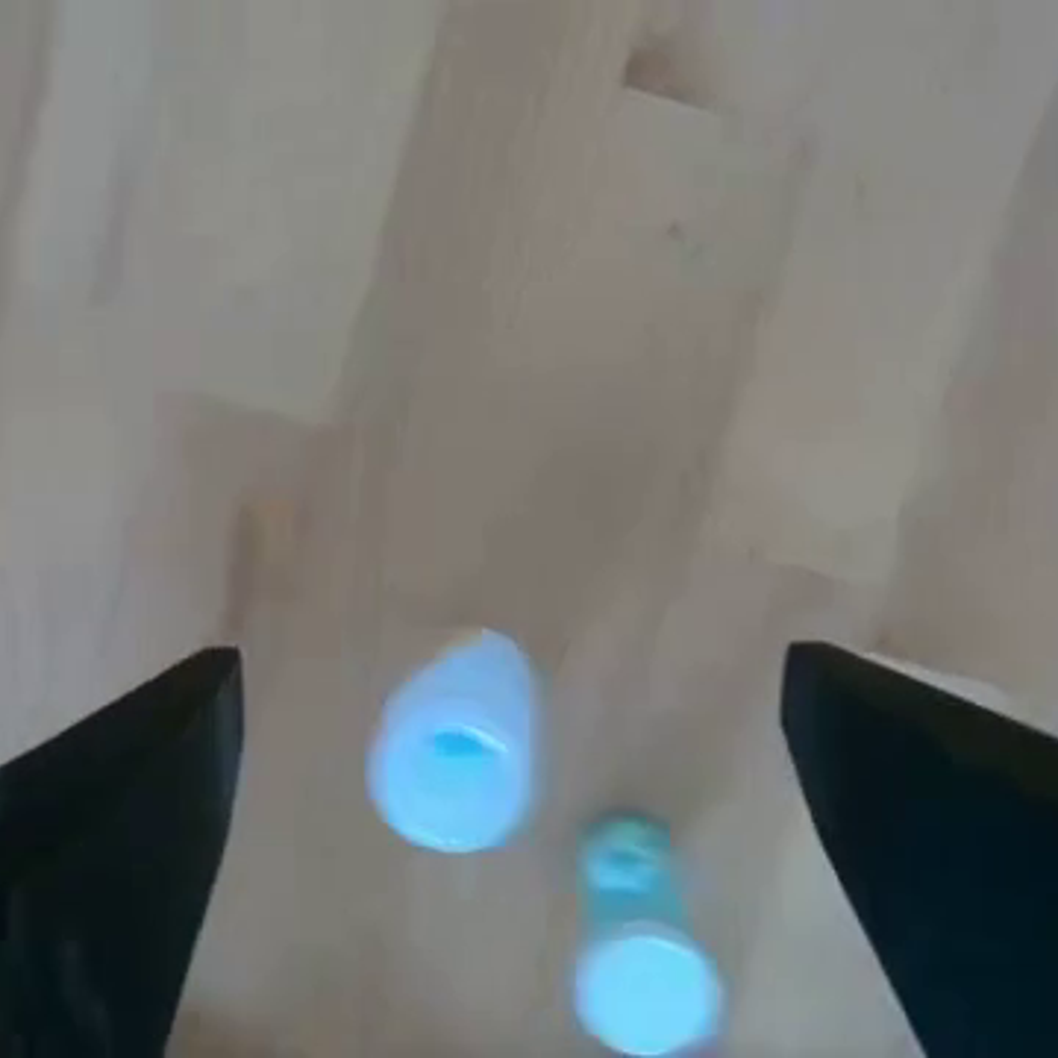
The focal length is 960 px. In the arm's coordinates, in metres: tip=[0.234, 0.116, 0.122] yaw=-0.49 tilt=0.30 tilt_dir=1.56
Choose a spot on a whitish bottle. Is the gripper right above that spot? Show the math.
Whitish bottle: pixel (456, 745)
Where the gripper would land: (550, 542)
Error right in the image ≈ -0.016 m
Error up in the image ≈ -0.034 m
Image right, in the arm's axes = (cos(yaw), sin(yaw)) = (cos(-0.49), sin(-0.49)) = (0.882, -0.471)
Image up, in the arm's axes = (-sin(yaw), cos(yaw)) = (0.471, 0.882)
Move = error right × image right + error up × image up = -0.016 × (0.882, -0.471) + (-0.034) × (0.471, 0.882) = (-0.030, -0.022) m
New position = tip + move = (0.234, 0.116) + (-0.030, -0.022) = (0.204, 0.094) m
Length of the move = √((-0.030)² + (-0.022)²) = 0.037 m
Lined up (within 0.02 m)? 0.037 ≥ 0.02, so no
